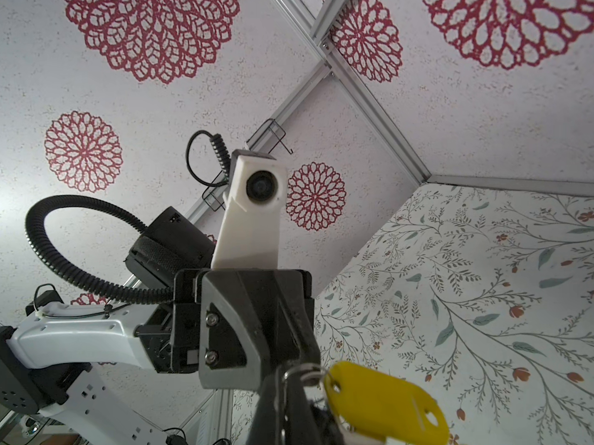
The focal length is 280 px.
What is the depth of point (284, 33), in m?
0.652
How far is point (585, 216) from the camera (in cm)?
35.2
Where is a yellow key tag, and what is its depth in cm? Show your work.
Location: (385, 406)
Edge pixels: (324, 387), (448, 429)
Apparent size = √((448 − 324)² + (429 − 387)²) = 131 px
Real size ≈ 4.7 cm
Depth = focal length × real size ÷ apparent size = 280 × 4.7 ÷ 131 = 10.0 cm
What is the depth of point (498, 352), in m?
0.324
